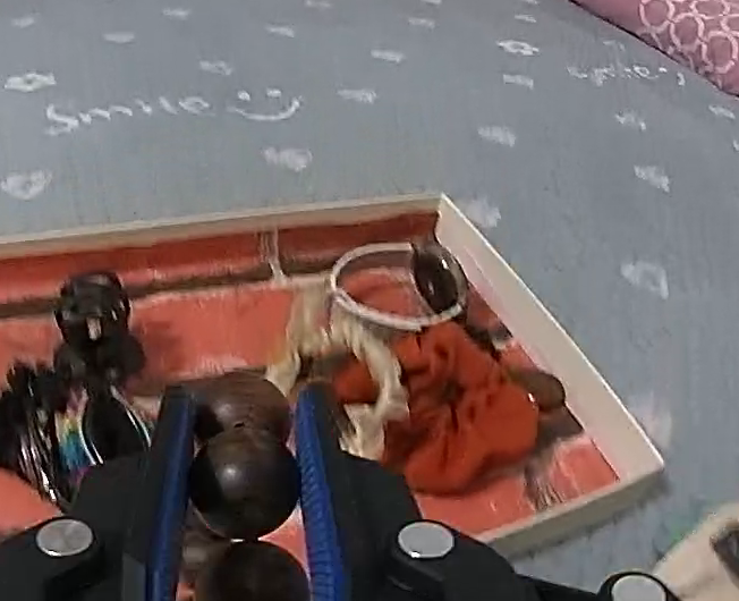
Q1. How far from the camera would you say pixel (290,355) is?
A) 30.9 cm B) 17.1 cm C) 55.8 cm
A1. A) 30.9 cm

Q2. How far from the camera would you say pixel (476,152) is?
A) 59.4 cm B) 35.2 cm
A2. A) 59.4 cm

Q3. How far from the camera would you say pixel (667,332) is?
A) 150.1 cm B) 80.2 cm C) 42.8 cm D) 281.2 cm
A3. C) 42.8 cm

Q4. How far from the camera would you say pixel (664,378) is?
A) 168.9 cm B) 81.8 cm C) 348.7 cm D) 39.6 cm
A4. D) 39.6 cm

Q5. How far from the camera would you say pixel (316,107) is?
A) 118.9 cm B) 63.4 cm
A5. B) 63.4 cm

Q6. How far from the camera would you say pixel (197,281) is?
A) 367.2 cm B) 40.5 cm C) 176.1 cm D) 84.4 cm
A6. B) 40.5 cm

